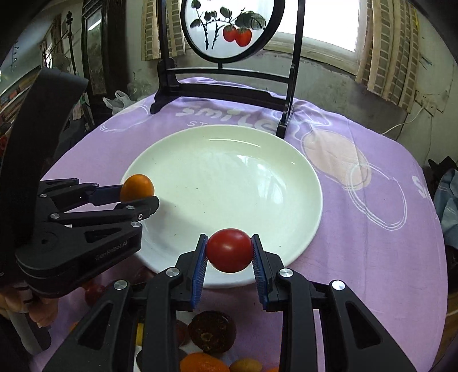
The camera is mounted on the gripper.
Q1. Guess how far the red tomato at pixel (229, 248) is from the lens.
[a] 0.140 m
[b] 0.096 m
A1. b

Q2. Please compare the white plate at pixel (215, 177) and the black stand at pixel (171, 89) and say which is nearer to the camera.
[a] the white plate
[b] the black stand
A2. a

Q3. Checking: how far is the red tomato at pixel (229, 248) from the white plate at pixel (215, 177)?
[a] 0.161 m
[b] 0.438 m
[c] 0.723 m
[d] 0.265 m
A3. a

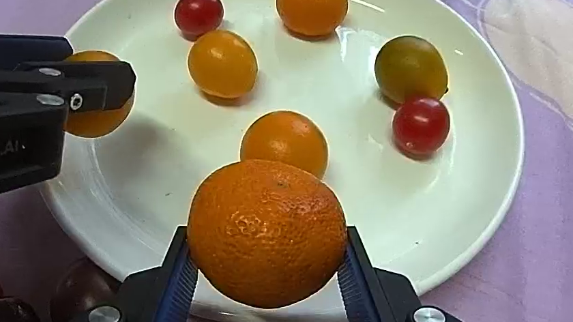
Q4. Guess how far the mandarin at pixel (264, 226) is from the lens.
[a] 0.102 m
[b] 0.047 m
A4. a

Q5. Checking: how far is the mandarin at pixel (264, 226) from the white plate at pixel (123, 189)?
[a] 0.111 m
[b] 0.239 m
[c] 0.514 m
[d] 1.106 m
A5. a

